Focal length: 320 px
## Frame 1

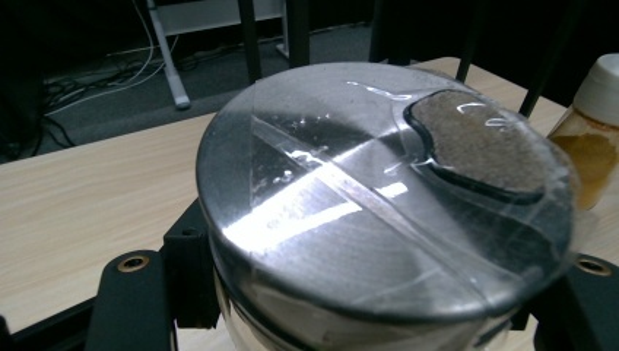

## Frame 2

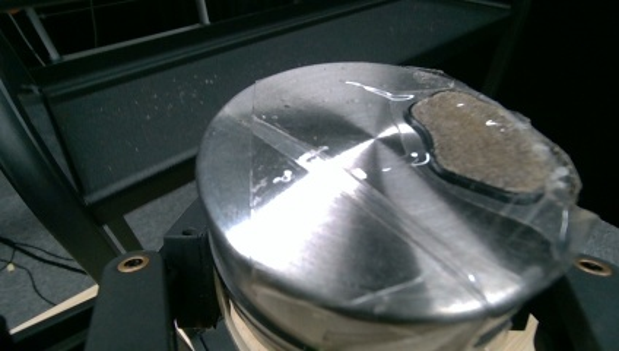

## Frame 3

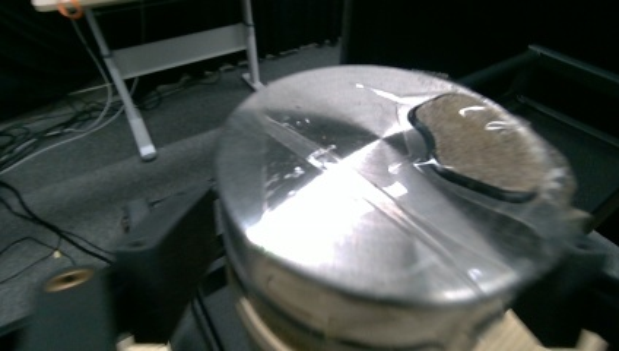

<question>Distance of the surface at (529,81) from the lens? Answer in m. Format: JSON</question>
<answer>{"result_m": 0.87}</answer>
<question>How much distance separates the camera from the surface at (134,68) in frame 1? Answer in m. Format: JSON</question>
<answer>{"result_m": 1.99}</answer>
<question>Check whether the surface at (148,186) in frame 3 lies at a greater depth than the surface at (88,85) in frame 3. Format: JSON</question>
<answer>{"result": false}</answer>
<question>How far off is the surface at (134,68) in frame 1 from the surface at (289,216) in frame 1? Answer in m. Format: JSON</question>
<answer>{"result_m": 2.33}</answer>
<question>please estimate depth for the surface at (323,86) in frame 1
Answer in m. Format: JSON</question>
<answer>{"result_m": 0.10}</answer>
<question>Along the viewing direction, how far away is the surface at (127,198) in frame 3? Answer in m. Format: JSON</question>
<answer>{"result_m": 1.41}</answer>
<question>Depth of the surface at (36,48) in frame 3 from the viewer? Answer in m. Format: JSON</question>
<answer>{"result_m": 1.61}</answer>
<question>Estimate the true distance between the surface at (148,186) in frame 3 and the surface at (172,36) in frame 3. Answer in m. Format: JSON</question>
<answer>{"result_m": 0.98}</answer>
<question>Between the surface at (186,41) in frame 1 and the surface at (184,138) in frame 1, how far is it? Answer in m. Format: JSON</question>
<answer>{"result_m": 1.91}</answer>
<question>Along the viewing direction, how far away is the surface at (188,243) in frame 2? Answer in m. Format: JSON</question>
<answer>{"result_m": 0.09}</answer>
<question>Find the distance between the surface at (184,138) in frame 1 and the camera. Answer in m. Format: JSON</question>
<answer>{"result_m": 0.43}</answer>
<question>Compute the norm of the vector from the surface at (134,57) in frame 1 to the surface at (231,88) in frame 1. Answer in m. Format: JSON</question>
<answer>{"result_m": 0.74}</answer>
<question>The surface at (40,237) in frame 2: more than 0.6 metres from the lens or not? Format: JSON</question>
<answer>{"result": true}</answer>
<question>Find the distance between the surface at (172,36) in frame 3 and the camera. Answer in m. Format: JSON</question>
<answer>{"result_m": 1.88}</answer>
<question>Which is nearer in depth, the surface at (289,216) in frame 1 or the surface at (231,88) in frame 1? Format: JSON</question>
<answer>{"result": "surface at (289,216) in frame 1"}</answer>
